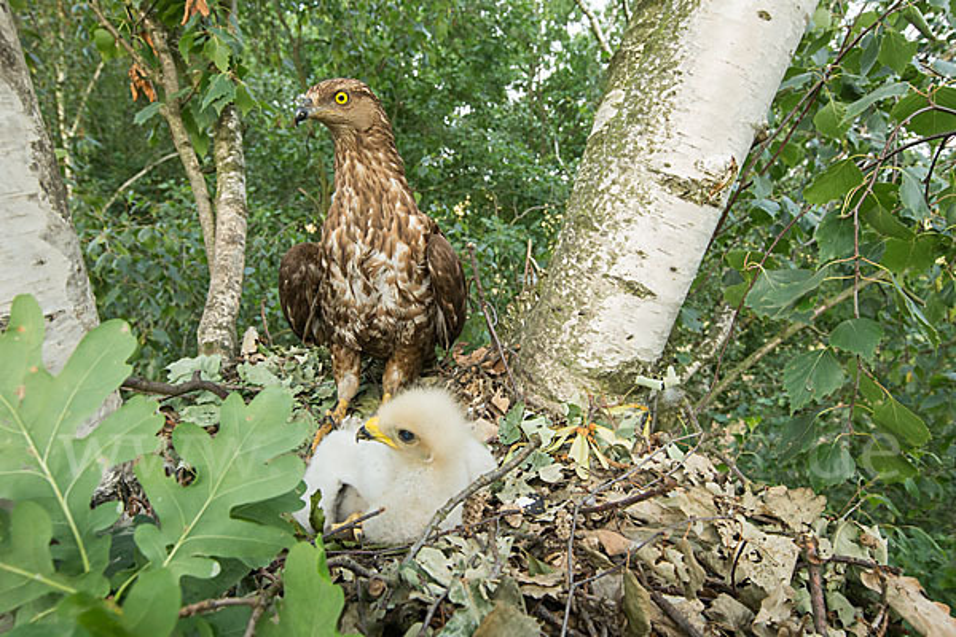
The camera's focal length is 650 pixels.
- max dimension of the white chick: 7.2 inches
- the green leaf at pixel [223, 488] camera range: 13.6 inches
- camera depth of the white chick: 23.6 inches
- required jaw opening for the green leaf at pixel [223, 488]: 3.2 inches
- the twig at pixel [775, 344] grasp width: 0.6 inches
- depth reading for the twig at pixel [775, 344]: 41.9 inches
